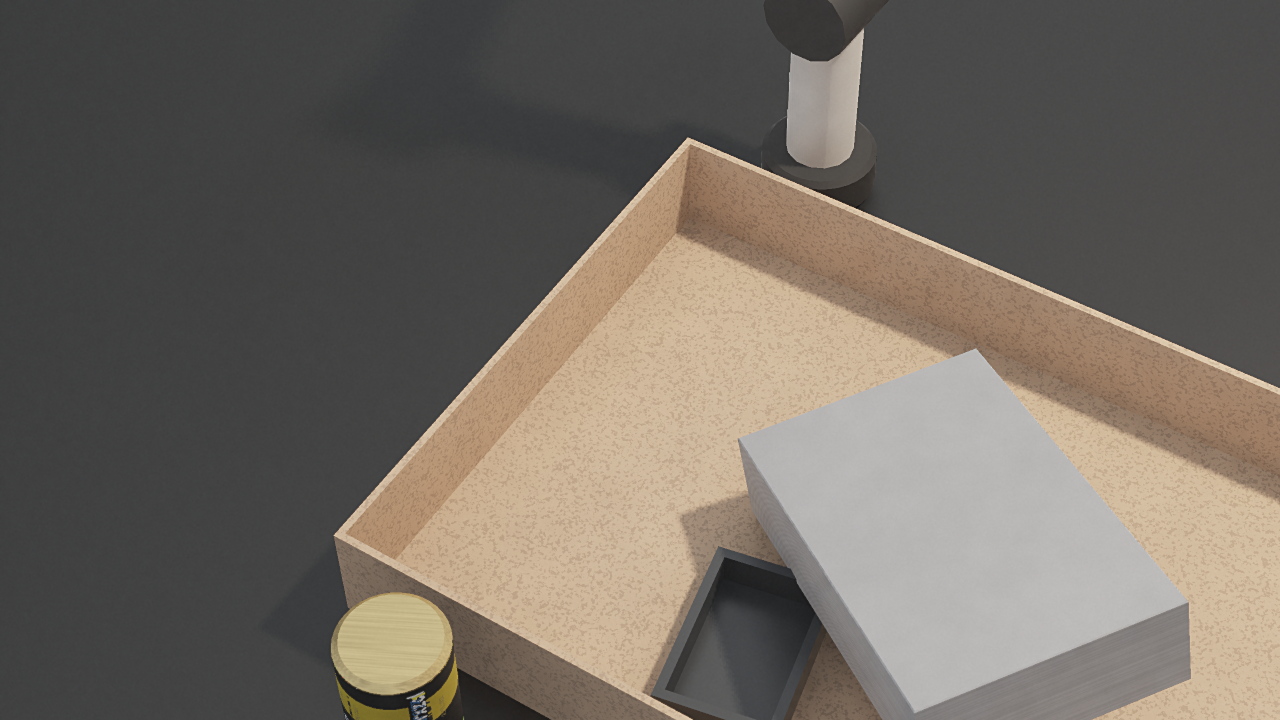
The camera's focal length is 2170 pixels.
Seen from the camera, the box seen at 964,554 lies at a depth of 1.22 m.
Seen from the camera, the tray seen at 742,644 lies at a depth of 1.31 m.
Measured from the camera, the farther of pixel 405,715 and pixel 313,109 is pixel 313,109.
